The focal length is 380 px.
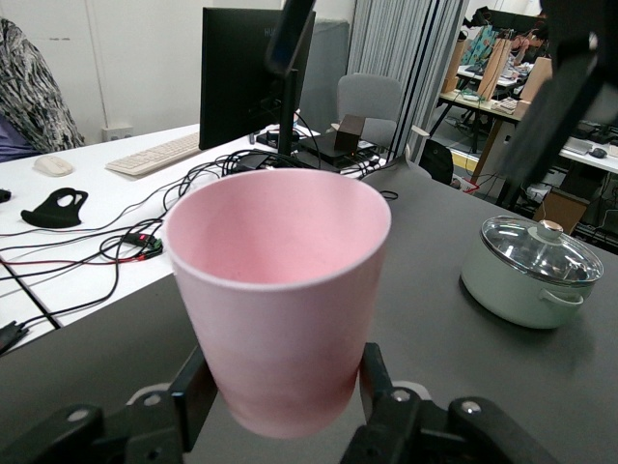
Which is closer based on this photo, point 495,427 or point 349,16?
point 495,427

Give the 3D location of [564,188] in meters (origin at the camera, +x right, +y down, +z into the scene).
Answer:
(1.902, -0.362, 2.797)

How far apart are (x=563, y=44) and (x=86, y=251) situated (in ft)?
2.819

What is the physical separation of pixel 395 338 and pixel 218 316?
65.7 centimetres

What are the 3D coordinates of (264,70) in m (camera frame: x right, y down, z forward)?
(-0.130, -0.449, 1.009)

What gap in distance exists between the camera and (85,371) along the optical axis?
0.562 meters

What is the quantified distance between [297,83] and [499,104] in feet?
6.404

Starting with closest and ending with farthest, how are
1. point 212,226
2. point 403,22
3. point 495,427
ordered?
point 495,427 < point 212,226 < point 403,22

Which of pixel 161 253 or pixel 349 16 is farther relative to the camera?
pixel 349 16

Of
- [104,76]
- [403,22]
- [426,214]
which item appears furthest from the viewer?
[403,22]

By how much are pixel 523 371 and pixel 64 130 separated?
1.563 metres

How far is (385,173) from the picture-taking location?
1328mm

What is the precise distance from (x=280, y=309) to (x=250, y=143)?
1.392m

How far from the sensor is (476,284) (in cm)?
80.1

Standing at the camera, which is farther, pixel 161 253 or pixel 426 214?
pixel 426 214

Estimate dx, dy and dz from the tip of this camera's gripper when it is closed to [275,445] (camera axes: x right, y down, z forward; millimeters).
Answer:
(-40, 226, 348)

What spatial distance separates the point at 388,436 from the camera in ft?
0.290

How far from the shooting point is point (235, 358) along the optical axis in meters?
0.105

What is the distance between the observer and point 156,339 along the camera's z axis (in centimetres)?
62.7

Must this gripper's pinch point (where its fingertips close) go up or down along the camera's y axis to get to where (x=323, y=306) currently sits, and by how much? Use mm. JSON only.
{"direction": "up", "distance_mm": 45}

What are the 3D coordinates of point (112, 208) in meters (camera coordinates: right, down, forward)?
(-0.499, -0.069, 0.930)

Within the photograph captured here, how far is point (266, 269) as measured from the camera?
159mm

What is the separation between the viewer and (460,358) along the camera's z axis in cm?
68.5

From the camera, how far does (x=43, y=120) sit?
130.6 centimetres

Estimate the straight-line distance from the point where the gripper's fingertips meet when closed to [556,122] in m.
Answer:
0.179

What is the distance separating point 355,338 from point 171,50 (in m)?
2.661

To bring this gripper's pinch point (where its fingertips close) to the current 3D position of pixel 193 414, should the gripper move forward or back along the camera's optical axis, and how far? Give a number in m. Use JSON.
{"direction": "back", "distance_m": 0.037}
